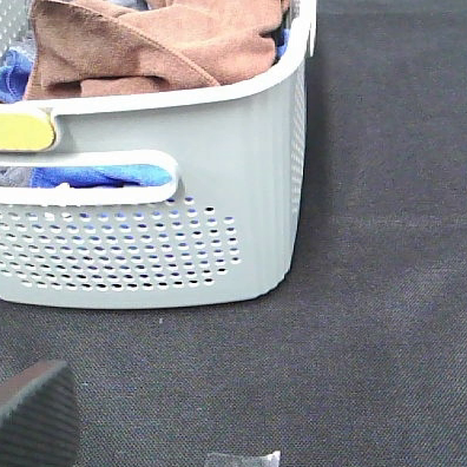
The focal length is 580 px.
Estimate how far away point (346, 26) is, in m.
0.670
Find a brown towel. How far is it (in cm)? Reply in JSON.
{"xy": [151, 44], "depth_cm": 43.0}
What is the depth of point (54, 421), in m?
0.109
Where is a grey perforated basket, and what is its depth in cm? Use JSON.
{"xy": [135, 243], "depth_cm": 35.6}
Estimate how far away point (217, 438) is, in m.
0.363
